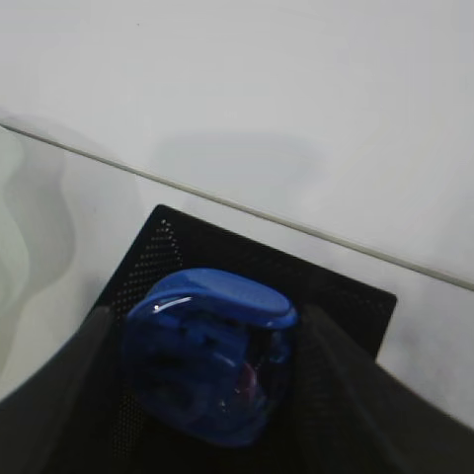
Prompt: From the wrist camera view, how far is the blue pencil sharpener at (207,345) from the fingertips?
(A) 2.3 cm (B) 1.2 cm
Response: B

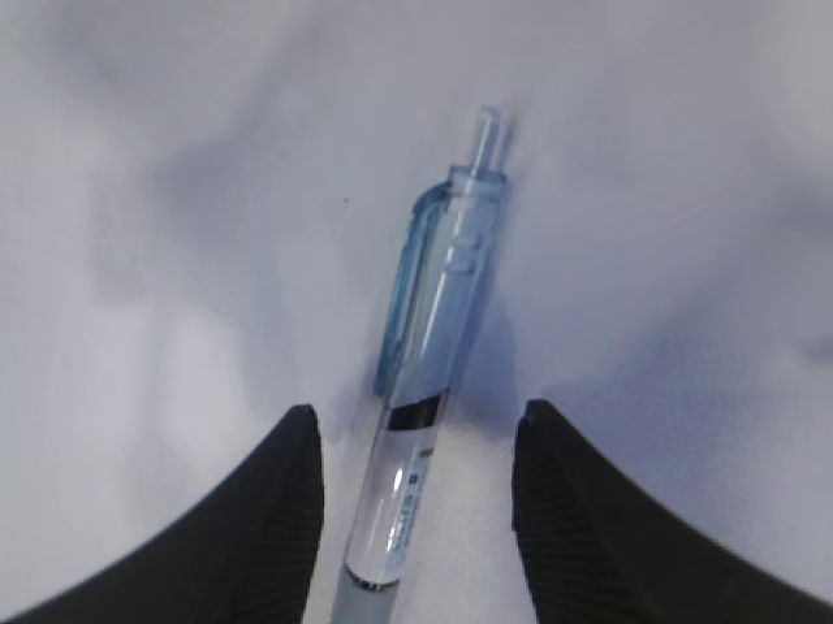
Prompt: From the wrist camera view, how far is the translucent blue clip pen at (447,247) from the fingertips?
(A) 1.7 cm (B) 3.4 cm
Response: B

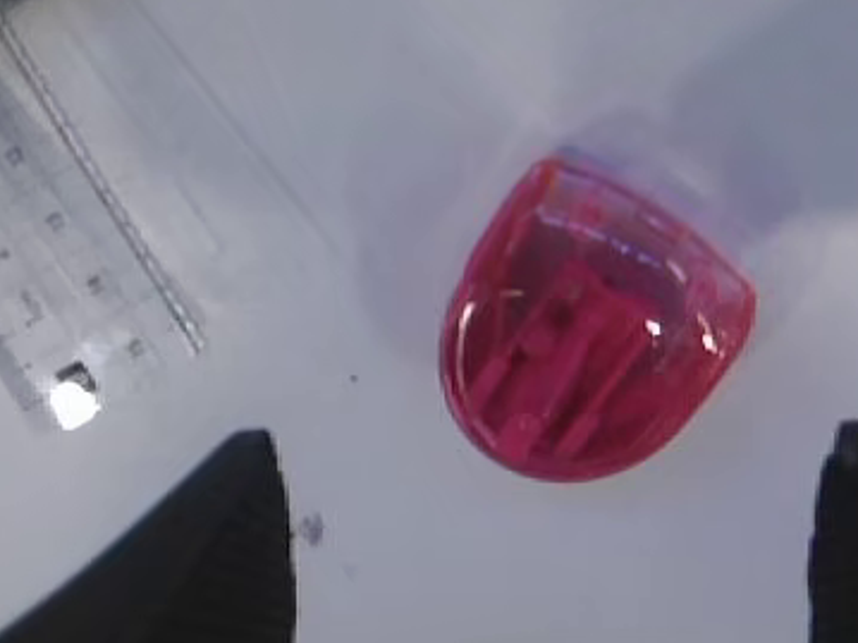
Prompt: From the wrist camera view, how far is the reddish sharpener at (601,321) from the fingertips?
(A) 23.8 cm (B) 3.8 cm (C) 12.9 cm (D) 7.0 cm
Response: B

